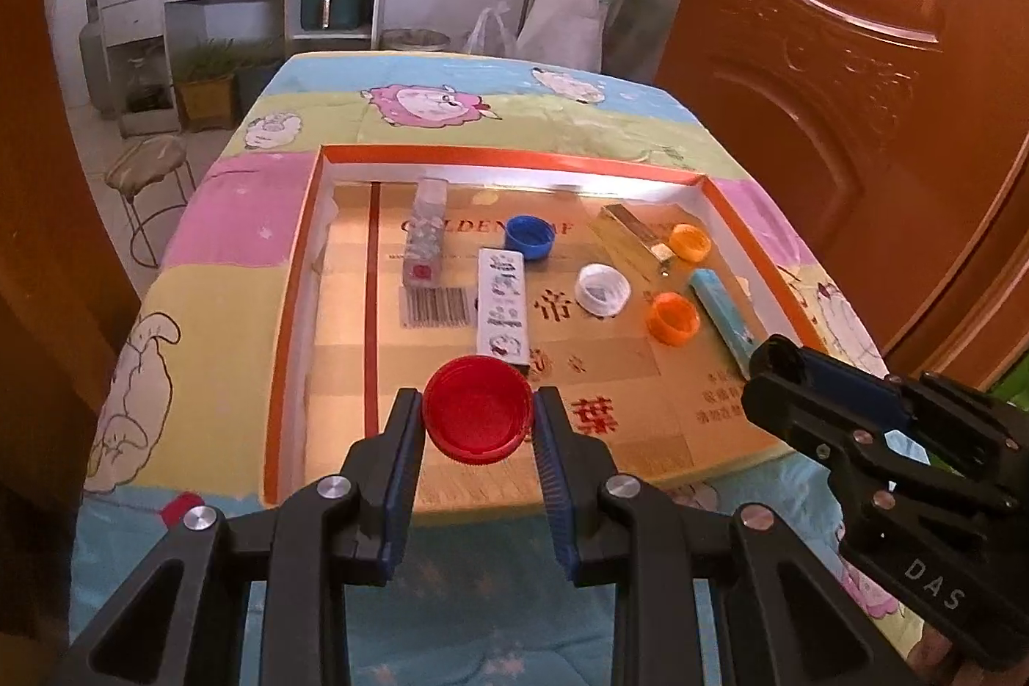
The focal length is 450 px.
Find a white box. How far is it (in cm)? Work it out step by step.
Location: (502, 302)
Endpoints: (476, 307), (526, 307)
Size in the image = 526 - 476 = 50 px
True size ≈ 2.5 cm
Depth = focal length × true size / size in the image = 450 × 2.5 / 50 = 22.5 cm
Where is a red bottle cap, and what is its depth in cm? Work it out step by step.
Location: (478, 408)
Endpoints: (477, 355), (477, 466)
Size in the image = 466 - 355 = 111 px
True size ≈ 3.1 cm
Depth = focal length × true size / size in the image = 450 × 3.1 / 111 = 12.6 cm
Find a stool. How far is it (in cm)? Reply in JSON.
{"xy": [150, 159], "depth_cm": 91.0}
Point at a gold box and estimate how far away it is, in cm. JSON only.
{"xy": [631, 233], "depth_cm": 27.7}
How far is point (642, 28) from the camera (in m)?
1.334
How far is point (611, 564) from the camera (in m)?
0.066
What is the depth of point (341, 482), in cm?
8.0
